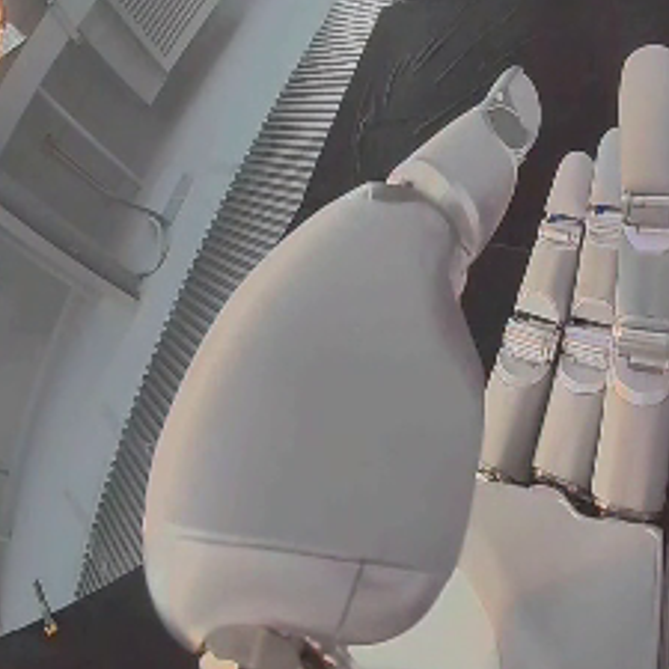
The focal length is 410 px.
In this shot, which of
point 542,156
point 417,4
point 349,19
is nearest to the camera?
point 542,156

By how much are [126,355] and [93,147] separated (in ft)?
2.486

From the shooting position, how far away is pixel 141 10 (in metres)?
1.505

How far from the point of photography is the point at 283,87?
167.1cm

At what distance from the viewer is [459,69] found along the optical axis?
1014 millimetres

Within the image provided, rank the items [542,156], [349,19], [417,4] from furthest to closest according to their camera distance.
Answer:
[349,19]
[417,4]
[542,156]

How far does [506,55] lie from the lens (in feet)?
3.014

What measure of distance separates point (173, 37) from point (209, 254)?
0.853 metres

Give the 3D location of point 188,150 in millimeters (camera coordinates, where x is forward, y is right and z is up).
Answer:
(1733, -687, 632)

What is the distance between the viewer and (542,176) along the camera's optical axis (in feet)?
2.503

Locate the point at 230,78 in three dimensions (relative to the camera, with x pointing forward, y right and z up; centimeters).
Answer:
(175.1, -53.6, 92.9)

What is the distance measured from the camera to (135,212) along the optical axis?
1721 mm

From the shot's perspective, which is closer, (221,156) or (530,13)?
(530,13)

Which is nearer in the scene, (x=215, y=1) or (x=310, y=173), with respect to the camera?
(x=310, y=173)

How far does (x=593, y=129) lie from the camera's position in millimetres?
711

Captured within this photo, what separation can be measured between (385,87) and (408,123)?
0.644ft

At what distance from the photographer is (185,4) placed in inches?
62.07

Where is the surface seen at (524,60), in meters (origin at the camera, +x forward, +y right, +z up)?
(0.871, 0.484, 0.580)

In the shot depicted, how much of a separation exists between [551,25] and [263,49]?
140.2 centimetres

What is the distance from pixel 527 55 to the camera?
88.2 centimetres

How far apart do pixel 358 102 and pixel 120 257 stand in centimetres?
117.8

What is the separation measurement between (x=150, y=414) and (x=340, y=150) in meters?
1.013

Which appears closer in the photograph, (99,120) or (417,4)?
(417,4)
